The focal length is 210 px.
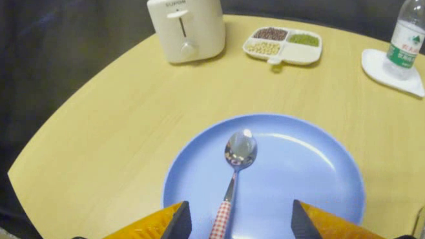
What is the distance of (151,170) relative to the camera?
0.861 feet

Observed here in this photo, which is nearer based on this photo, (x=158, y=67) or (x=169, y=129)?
(x=169, y=129)

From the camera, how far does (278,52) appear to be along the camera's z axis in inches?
14.50

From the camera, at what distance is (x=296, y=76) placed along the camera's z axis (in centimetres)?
33.7

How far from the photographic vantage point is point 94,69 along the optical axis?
2.322 feet

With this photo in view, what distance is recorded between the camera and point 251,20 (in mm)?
537

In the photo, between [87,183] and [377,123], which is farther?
[87,183]

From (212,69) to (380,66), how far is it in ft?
1.123

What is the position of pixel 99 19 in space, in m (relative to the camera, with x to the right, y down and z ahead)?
(-0.435, -0.414, 0.616)

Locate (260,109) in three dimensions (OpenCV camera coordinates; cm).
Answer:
(6.9, -1.7, 30.1)

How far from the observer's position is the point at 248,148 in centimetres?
23.9

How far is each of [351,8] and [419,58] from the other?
243 mm

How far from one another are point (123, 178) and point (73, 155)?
0.440ft

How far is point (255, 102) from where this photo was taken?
313 mm

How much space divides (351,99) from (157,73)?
1.219 ft

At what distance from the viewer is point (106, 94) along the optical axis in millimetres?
406

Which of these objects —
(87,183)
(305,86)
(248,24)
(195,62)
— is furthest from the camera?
(248,24)
